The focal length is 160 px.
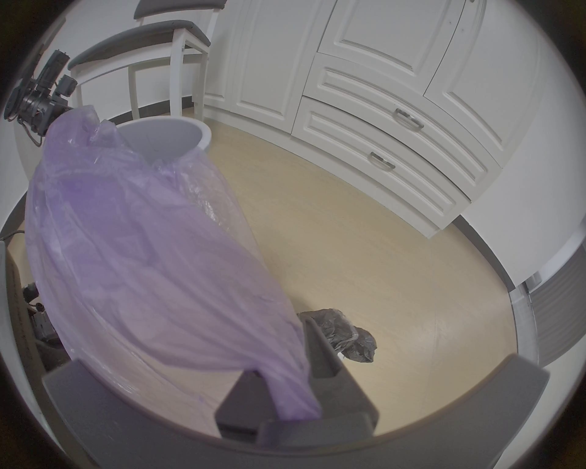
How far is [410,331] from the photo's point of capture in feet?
1.021

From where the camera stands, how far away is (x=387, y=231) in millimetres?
532

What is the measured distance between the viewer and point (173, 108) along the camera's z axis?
266 mm

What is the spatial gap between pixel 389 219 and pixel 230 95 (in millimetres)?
980

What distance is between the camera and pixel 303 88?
48.2 centimetres

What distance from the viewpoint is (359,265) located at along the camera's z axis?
399mm

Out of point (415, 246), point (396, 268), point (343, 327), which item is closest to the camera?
point (343, 327)

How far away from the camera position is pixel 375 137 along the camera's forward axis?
482 mm

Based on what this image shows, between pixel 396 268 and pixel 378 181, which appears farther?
pixel 378 181

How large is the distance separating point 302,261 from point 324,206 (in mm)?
234

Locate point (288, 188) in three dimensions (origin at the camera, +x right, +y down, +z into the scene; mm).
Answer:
(-17, -157, 520)

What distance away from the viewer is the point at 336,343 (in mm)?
138

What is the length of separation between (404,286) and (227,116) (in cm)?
112.2

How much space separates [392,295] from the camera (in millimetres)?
366

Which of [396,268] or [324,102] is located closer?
[396,268]

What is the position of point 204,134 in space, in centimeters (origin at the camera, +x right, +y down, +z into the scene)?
(-9.8, -11.1, 14.3)

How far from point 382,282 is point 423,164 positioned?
45.0 centimetres

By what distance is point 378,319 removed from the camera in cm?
31.6

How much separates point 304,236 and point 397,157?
46.6 cm

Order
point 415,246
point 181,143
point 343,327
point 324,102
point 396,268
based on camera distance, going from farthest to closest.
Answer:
point 415,246 → point 324,102 → point 396,268 → point 181,143 → point 343,327

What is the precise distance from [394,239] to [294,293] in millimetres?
429

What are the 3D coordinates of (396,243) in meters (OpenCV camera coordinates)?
(0.374, 0.030, 0.508)

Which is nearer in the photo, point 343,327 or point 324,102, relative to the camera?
point 343,327
